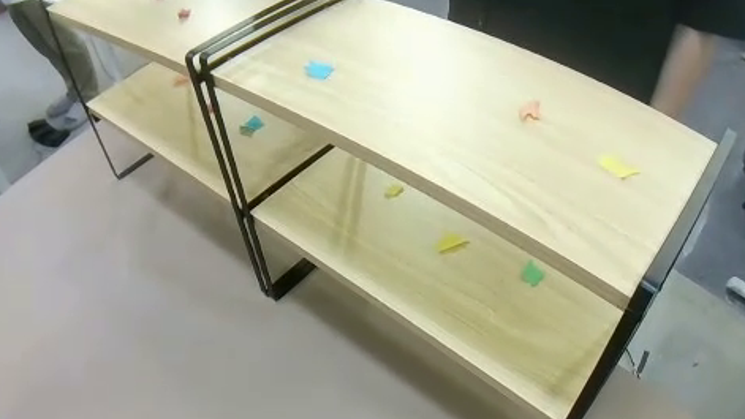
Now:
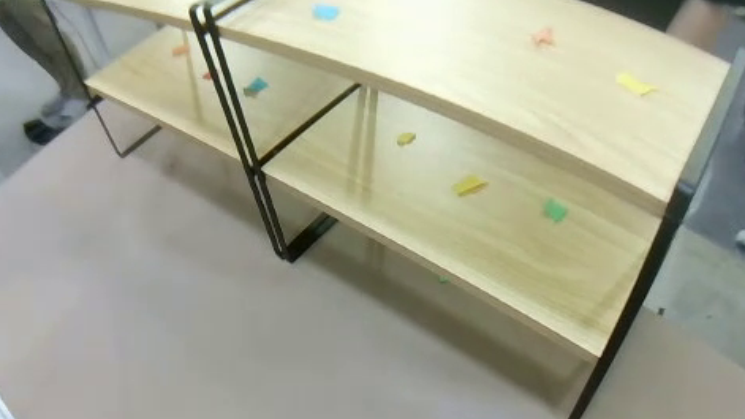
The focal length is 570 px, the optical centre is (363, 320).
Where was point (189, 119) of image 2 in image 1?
[184, 153]
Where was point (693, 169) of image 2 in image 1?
[662, 263]
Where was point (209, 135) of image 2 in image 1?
[203, 171]
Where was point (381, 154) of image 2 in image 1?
[368, 205]
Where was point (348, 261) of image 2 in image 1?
[331, 303]
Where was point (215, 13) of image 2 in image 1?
[211, 62]
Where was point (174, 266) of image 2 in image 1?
[162, 295]
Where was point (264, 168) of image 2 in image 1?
[253, 211]
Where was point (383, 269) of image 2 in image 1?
[365, 314]
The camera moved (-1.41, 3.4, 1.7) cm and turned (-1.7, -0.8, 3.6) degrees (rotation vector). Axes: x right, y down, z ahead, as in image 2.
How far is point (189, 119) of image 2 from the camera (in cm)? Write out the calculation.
In image 1: (184, 153)
Lens distortion: too large to triangulate
Depth ≈ 65.9 cm
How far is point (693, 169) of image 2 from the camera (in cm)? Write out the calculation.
In image 1: (662, 263)
Lens distortion: too large to triangulate
Depth ≈ 28.1 cm
